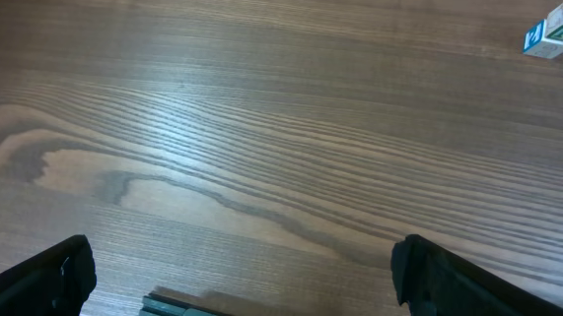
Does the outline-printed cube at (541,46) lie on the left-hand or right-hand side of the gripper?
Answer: Right for the outline-printed cube at (541,46).
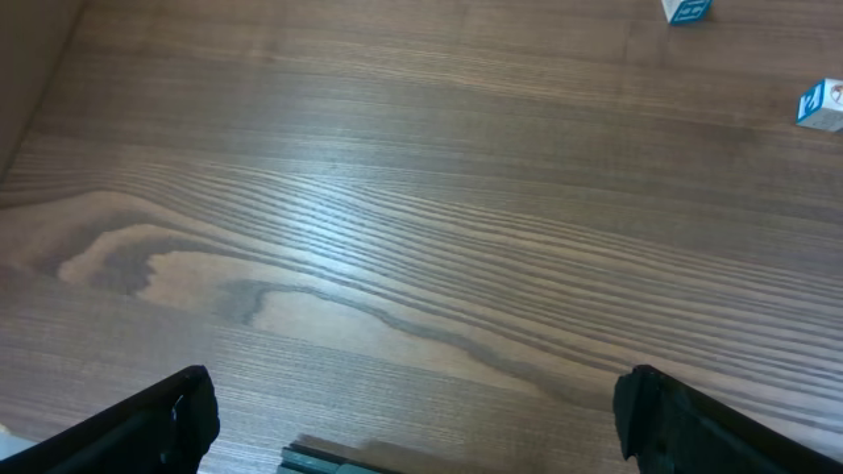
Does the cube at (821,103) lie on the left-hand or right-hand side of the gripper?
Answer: Right for the cube at (821,103).
